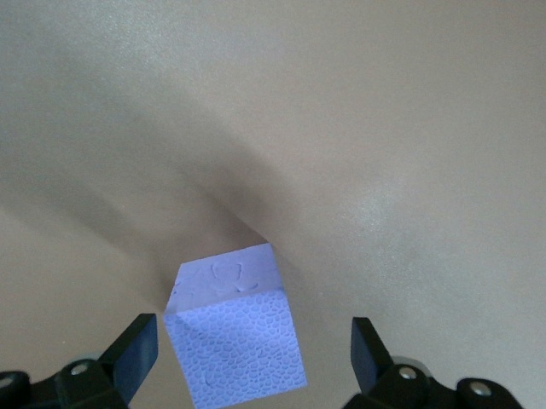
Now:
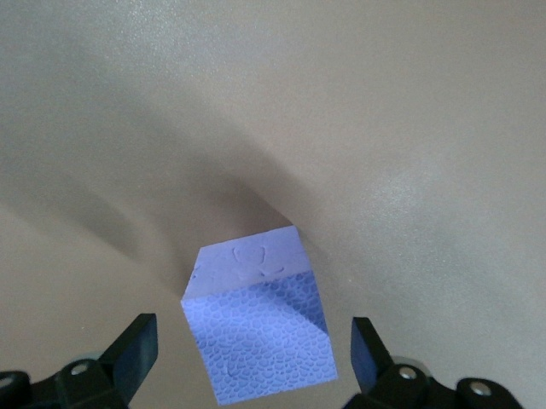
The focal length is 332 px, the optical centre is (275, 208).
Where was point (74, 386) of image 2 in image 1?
on the gripper
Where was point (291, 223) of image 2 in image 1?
[266, 241]
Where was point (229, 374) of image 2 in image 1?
[207, 383]
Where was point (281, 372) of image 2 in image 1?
[255, 381]
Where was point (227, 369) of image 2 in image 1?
[205, 378]
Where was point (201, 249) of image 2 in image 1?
[182, 265]
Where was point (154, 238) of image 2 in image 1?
[137, 254]
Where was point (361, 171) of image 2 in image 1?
[330, 193]
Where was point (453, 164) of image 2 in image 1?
[413, 187]
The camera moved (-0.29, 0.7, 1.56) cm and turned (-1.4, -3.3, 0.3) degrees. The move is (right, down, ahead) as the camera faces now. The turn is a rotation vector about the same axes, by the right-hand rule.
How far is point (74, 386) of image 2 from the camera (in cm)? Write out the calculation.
Same point in image 1: it moves with the camera, so can't triangulate
Depth ≈ 10.1 cm
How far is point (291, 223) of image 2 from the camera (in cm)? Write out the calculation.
Same point in image 1: (266, 241)
Lens distortion: small
With the camera's turn undone = (266, 241) rotated by (1.4, 3.3, -0.3) degrees = (285, 233)
Disparity in y = 233 - 223 = 10 px
Pixels from centre = 233 - 208 = 25 px
Depth = (focal length × move down - pixels from centre × move ahead) / disparity = (332 × 0.7 - 25 × 1.56) / 10 = (232.4 - 39) / 10 = 193.4 / 10 = 19.3 cm
